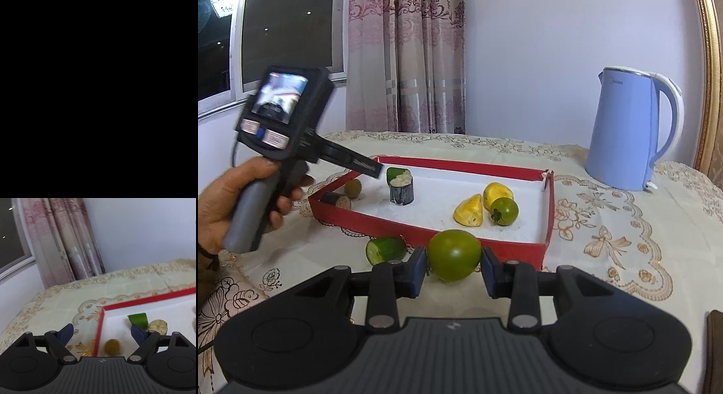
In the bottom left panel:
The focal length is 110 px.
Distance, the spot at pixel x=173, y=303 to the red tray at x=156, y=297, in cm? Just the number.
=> 4.9
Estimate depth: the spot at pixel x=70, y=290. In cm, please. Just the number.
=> 50.5
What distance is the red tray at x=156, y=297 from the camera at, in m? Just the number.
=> 0.238
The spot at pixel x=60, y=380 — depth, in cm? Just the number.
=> 4.2
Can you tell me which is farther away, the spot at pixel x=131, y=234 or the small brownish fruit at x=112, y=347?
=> spot at pixel x=131, y=234
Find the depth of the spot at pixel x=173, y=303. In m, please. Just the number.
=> 0.230
